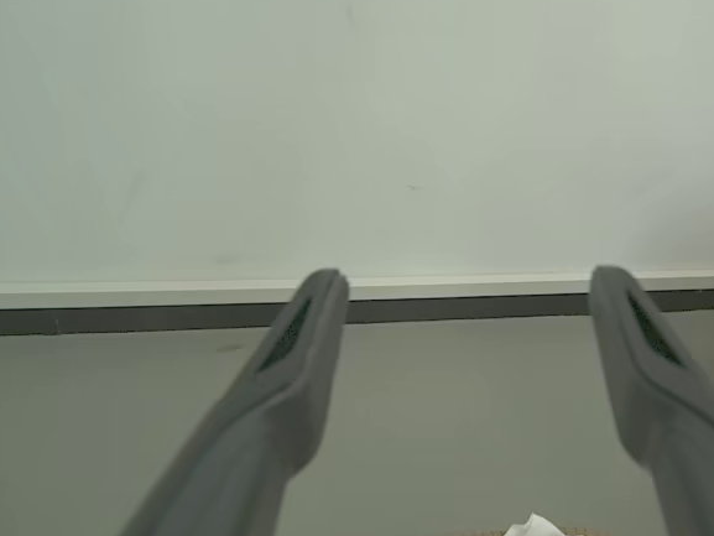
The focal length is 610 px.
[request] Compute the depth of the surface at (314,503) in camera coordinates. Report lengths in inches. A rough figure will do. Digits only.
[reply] 23
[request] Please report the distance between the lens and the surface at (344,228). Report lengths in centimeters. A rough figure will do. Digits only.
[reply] 69
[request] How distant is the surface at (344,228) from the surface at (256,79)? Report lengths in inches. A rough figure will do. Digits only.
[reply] 8
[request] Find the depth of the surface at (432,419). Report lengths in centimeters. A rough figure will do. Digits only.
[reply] 67
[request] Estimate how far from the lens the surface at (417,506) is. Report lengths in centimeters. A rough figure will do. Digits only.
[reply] 59
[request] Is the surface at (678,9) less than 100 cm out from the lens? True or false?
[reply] true
